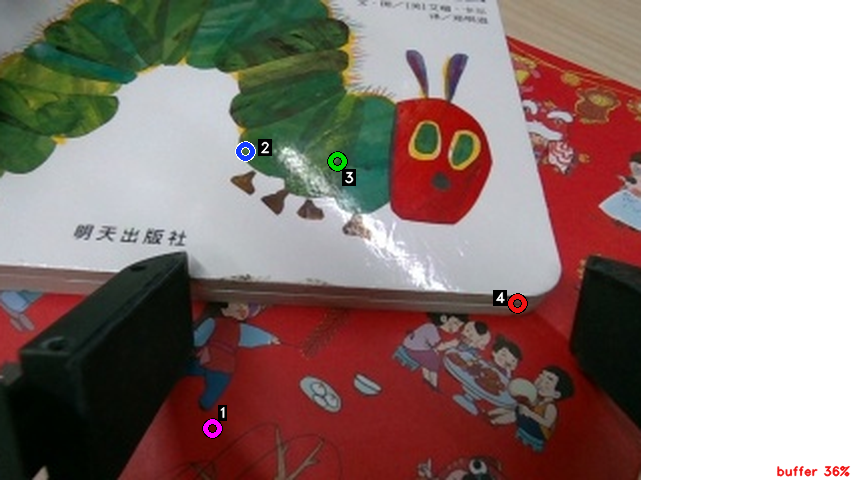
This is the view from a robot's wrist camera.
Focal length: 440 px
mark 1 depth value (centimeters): 9
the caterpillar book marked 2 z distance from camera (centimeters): 10
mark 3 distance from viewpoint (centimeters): 10
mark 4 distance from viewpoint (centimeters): 9
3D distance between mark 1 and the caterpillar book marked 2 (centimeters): 6
